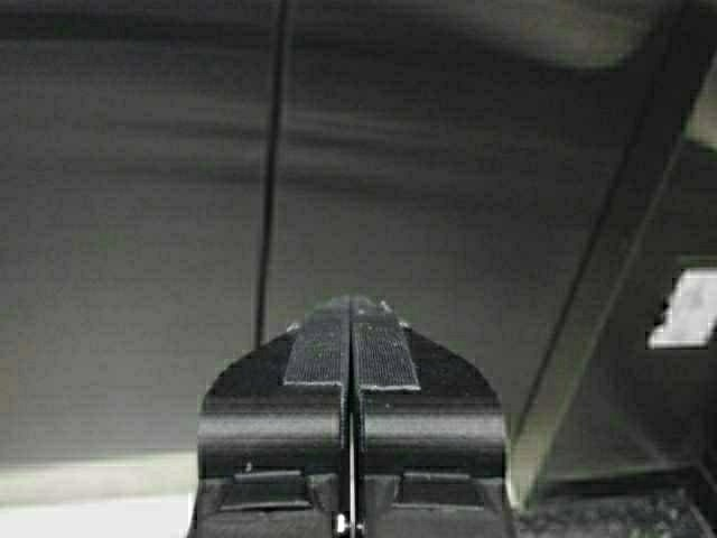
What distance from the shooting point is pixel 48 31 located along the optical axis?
718 millimetres

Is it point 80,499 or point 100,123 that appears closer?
point 100,123

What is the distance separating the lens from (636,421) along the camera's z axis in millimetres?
1160

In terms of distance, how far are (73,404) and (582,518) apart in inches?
32.87

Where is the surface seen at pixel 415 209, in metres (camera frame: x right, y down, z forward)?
(0.068, -0.102, 0.911)

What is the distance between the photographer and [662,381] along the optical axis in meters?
1.11

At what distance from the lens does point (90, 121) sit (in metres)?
0.78

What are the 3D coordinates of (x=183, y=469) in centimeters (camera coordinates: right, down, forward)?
(-26.7, 26.9, 112.6)

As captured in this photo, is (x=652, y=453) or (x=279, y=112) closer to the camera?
(x=279, y=112)

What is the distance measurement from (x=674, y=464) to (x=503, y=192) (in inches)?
25.30

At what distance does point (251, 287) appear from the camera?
3.104 feet

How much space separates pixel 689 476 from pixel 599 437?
9.06 inches

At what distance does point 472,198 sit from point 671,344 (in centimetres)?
39.0

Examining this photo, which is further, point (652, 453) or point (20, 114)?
point (652, 453)

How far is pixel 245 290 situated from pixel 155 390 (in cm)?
20.8

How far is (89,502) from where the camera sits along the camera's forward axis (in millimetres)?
1132

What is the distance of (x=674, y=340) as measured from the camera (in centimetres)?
105.4

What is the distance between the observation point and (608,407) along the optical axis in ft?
3.70

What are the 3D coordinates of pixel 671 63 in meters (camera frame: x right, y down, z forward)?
(0.349, -0.256, 0.830)

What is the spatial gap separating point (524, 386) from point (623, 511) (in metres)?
0.33

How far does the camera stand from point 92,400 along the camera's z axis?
3.325ft
